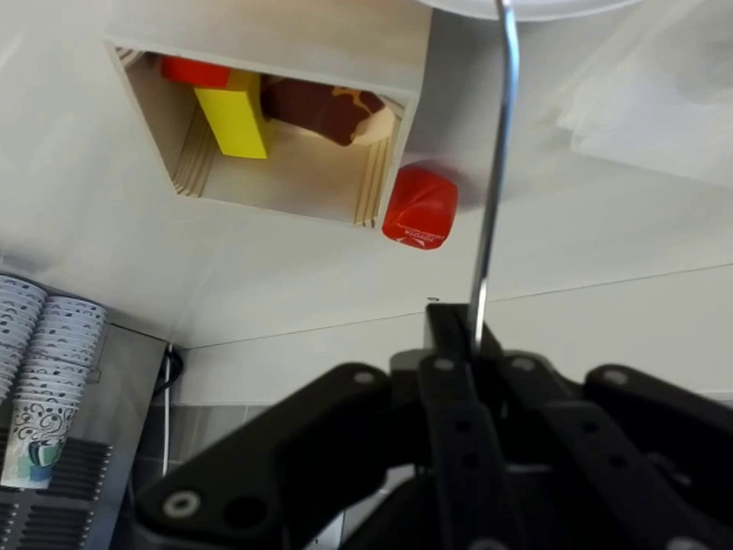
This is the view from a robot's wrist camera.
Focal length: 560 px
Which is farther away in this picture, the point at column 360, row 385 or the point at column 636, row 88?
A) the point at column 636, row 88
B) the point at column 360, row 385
A)
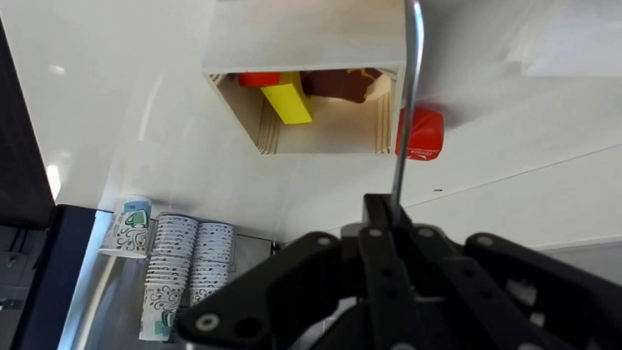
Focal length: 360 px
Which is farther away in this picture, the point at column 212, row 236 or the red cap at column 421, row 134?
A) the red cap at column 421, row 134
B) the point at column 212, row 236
B)
